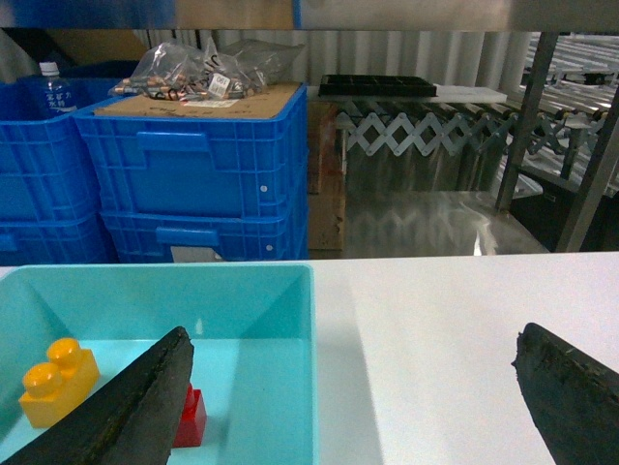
- Of the spot at pixel (258, 443) and the spot at pixel (63, 135), which has the smaller depth? Answer in JSON.
- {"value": "spot at pixel (258, 443)"}
- Estimate depth: the spot at pixel (202, 349). Report lengths in centimeters. Answer in JSON.
- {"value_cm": 43.9}
- Give the range difference of the spot at pixel (551, 145) relative to the spot at pixel (179, 152). Report lengths in centimeters. Answer in JSON.
- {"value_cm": 97.9}
- Estimate the distance from the camera to the spot at pixel (331, 167). Report lengths in centimeters. Answer in JSON.
- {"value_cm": 120.1}
